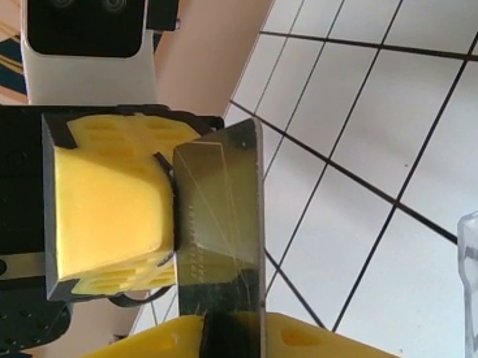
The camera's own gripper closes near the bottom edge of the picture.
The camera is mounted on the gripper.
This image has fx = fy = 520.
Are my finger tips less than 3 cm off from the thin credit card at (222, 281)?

yes

